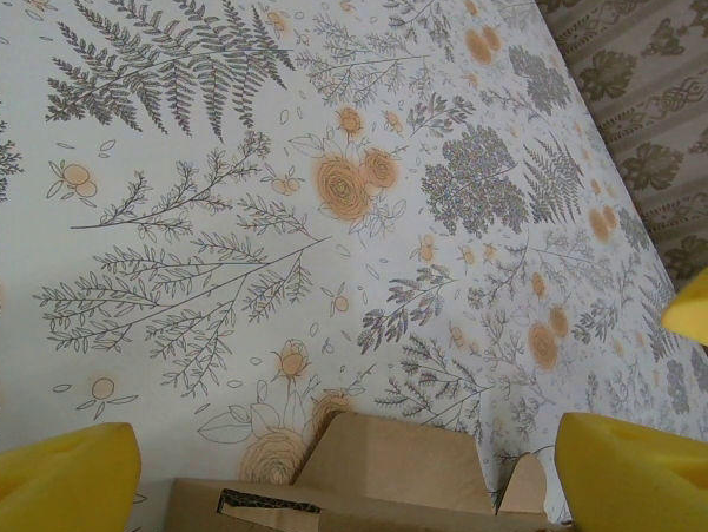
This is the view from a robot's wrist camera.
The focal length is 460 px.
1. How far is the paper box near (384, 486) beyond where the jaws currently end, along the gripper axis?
Measured along the approach axis, the fingertips are short of the paper box near (384, 486) by 0.100 m.
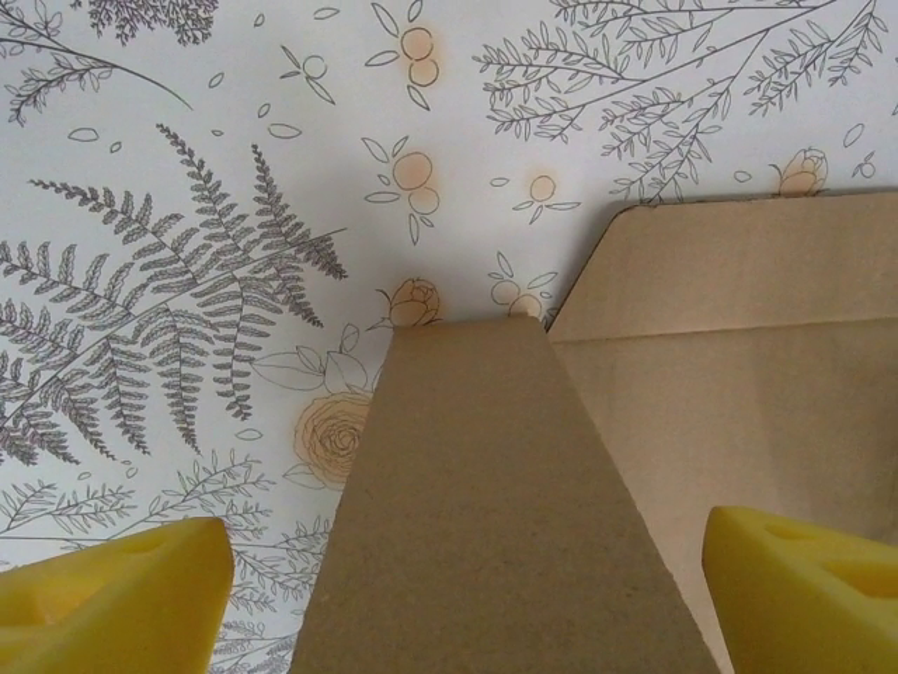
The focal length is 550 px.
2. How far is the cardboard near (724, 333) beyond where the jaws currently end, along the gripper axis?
Measured along the approach axis, the fingertips are short of the cardboard near (724, 333) by 0.115 m.
